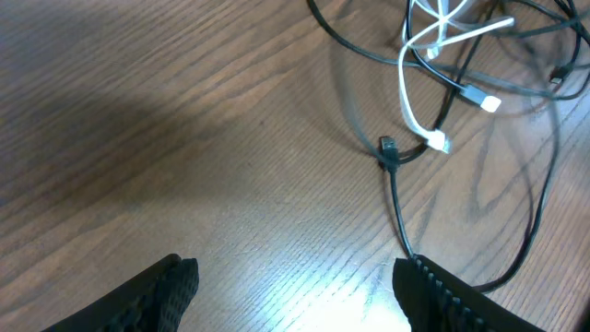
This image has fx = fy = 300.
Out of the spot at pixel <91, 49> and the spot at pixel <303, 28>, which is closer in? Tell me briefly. Should be the spot at pixel <91, 49>.
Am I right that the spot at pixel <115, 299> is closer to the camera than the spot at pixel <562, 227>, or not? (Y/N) Y.
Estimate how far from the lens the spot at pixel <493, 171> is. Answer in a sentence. That's 31.0 centimeters.
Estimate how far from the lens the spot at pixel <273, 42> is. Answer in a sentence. It's roughly 28.0 centimeters from the lens.
